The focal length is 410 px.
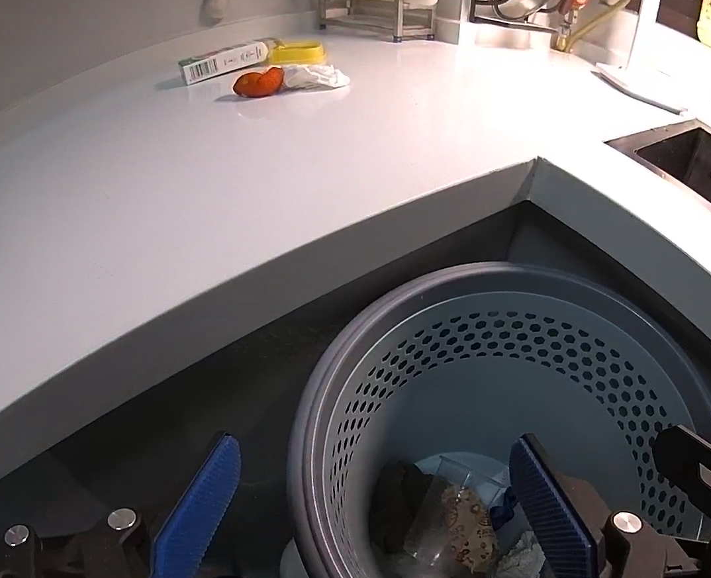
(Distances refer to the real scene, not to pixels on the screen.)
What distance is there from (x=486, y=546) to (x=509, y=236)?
0.968 feet

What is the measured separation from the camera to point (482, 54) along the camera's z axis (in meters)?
0.51

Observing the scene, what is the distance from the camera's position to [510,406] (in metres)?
0.34

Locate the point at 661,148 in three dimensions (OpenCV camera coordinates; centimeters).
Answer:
(32.3, -16.2, 32.8)

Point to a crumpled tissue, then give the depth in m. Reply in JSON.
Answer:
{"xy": [518, 565], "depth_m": 0.285}

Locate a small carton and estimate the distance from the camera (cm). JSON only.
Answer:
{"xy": [222, 63], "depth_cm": 40.4}

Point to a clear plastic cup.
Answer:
[441,510]

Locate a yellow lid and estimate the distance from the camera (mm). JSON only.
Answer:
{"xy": [296, 50], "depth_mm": 418}

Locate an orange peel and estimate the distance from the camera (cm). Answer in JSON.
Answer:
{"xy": [257, 83], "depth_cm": 32.3}

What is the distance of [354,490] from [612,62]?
0.84 meters

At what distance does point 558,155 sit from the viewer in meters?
0.25

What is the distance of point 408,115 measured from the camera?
29.0cm

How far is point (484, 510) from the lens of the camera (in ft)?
1.14

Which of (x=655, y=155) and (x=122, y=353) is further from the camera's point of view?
(x=655, y=155)

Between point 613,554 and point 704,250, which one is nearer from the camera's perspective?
point 613,554

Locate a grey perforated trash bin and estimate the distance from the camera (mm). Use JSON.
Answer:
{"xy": [508, 350], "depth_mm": 309}

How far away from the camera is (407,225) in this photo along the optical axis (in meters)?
0.21

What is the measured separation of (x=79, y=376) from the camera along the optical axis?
0.447 ft

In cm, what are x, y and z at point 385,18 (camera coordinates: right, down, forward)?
(4.6, -48.4, 60.7)

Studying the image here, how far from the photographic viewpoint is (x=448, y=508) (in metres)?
0.36

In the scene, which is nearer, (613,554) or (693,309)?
(613,554)

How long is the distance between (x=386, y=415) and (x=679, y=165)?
21.07 inches

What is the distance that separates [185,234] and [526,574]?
1.245ft
